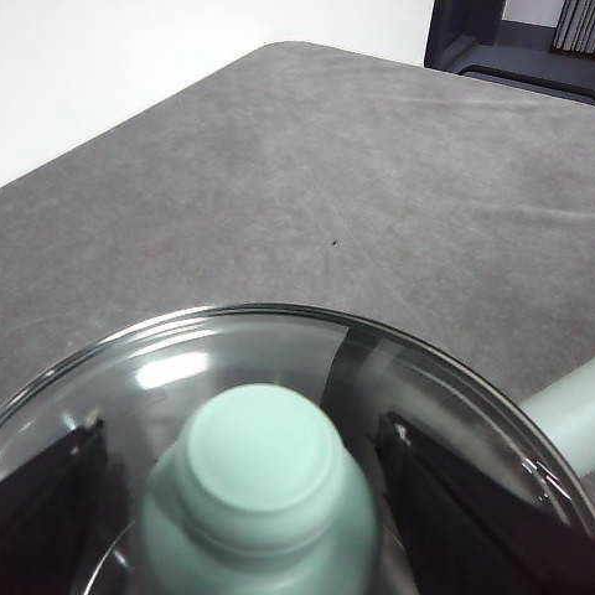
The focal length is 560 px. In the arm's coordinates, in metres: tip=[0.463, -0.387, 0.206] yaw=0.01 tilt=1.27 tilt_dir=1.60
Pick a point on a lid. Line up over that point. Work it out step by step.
Lid: at (144, 377)
Where the gripper would land: (248, 433)
Offset right in the image: about -0.033 m
Offset up in the image: about 0.043 m
Image right, in the arm's axes = (cos(yaw), sin(yaw)) = (cos(0.01), sin(0.01)) = (1.000, 0.010)
Image up, in the arm's axes = (-sin(yaw), cos(yaw)) = (-0.010, 1.000)
Move = offset right * image right + offset up * image up = -0.033 * (1.000, 0.010) + 0.043 * (-0.010, 1.000) = (-0.033, 0.043) m
New position = tip + move = (0.463, -0.387) + (-0.033, 0.043) = (0.430, -0.344) m
Distance to move = sqrt((-0.033)^2 + 0.043^2) = 0.054 m
Lined up already (within 0.02 m)? 0.054 >= 0.02, so no
